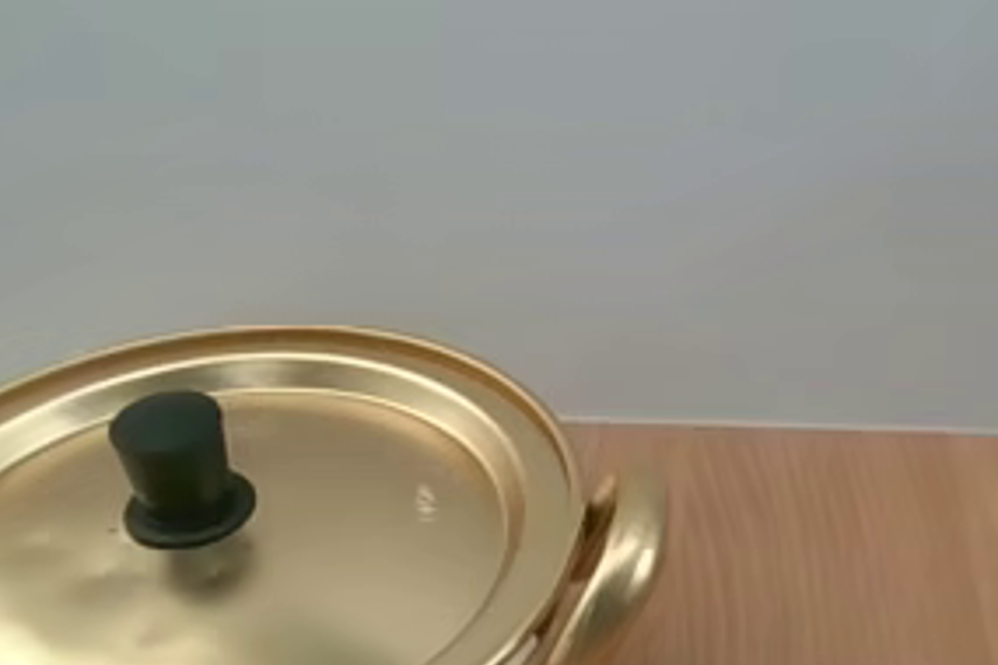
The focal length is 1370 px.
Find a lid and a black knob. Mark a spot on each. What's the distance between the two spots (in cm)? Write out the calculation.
Lid: pixel (169, 579), depth ≈ 26.9 cm
Black knob: pixel (169, 442), depth ≈ 26.5 cm
Offset across the image ≈ 2.7 cm
Depth offset = 26.9 − 26.5 = 0.4 cm
Total distance = √(offset across the image² + depth offset²) = √(2.7² + 0.4²) = 2.7 cm
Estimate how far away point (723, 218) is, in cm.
45.7
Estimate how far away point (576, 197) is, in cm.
45.5
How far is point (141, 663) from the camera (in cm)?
25.0
